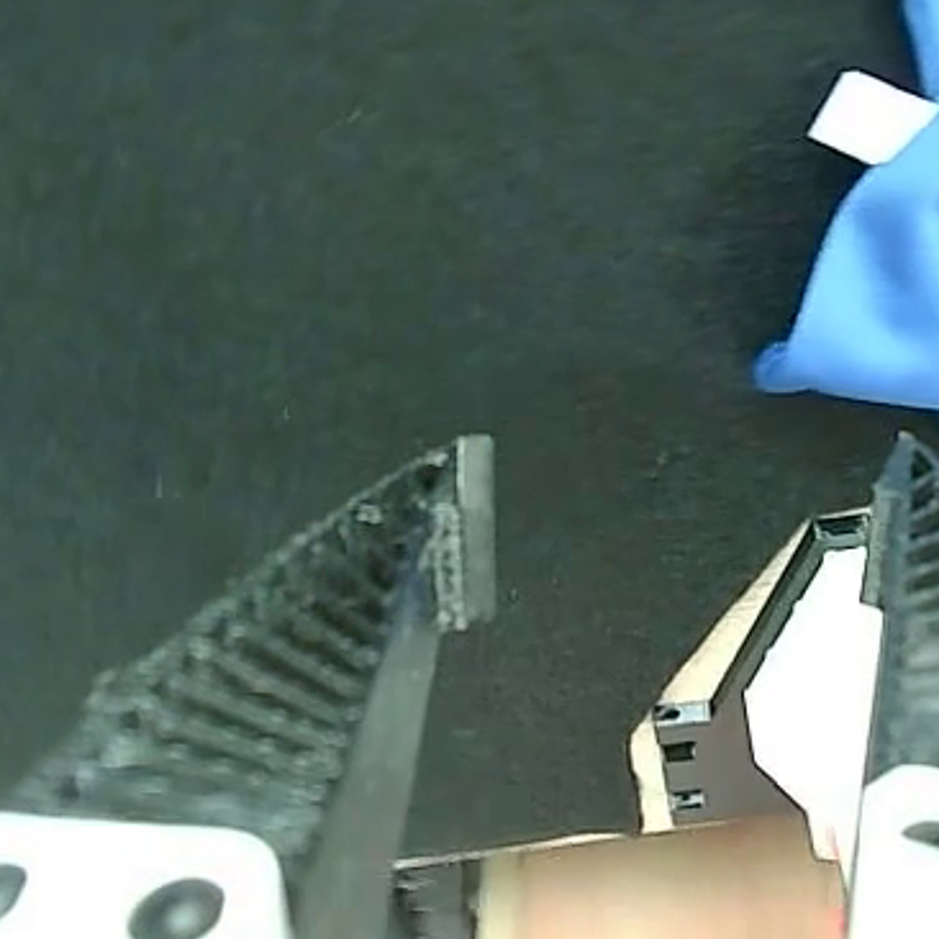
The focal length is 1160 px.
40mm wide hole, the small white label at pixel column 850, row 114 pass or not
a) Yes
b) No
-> a
